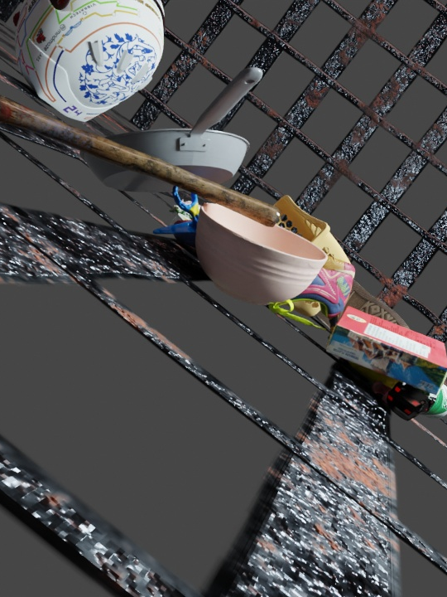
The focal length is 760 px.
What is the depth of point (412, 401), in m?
0.90
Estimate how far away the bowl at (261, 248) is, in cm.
83.3
